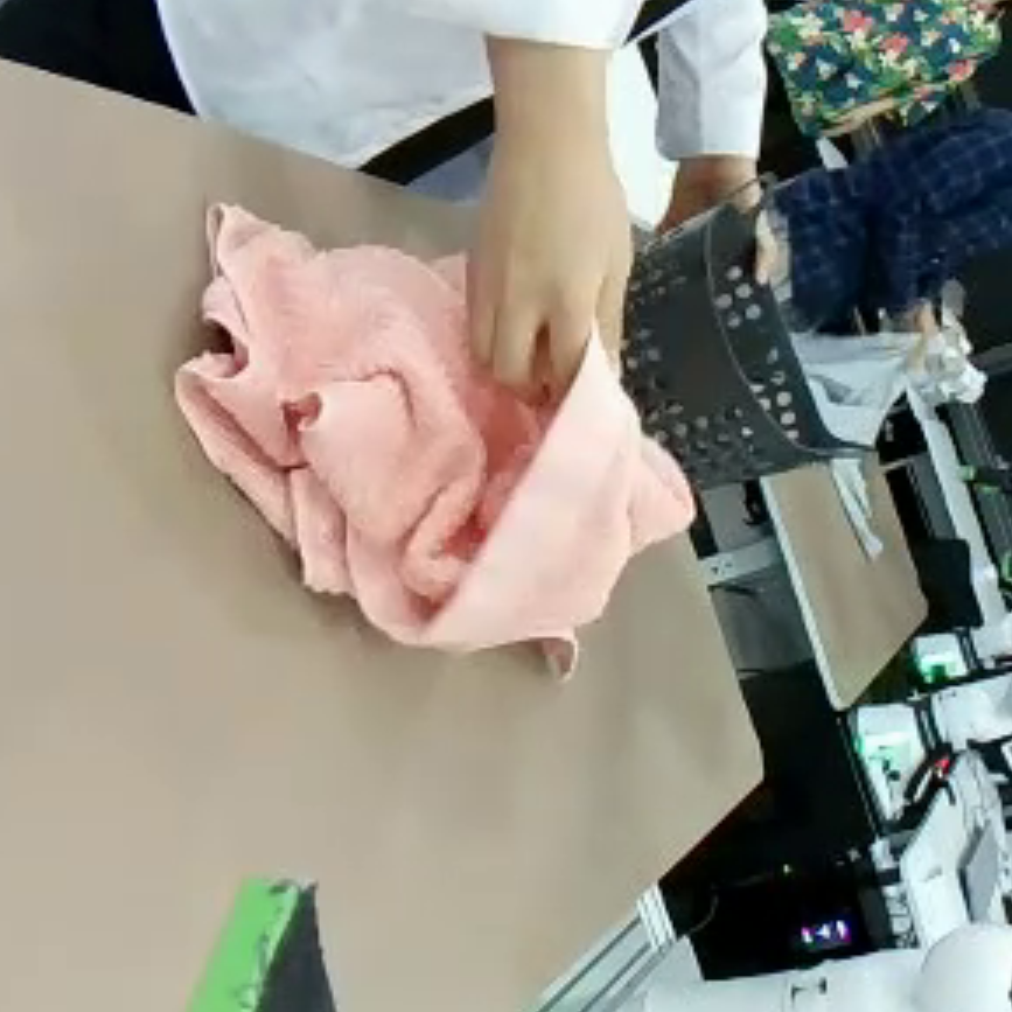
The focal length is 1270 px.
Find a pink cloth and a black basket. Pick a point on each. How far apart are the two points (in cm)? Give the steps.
Pink cloth: at (477, 513), depth: about 79.7 cm
Black basket: at (709, 369), depth: about 98.5 cm
Difference in the image plane: about 19.1 cm
Depth difference = 98.5 - 79.7 = 18.8 cm
Distance = sqrt(difference in the image plane^2 + depth difference^2) = sqrt(19.1^2 + 18.8^2) = 26.8 cm
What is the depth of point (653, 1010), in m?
1.164
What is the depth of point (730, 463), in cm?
105.5
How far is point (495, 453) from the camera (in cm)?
81.0
